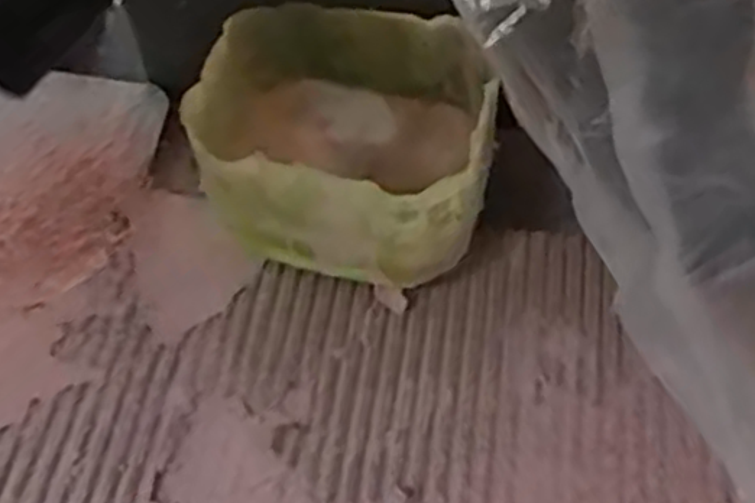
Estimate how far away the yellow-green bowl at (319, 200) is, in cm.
31.3
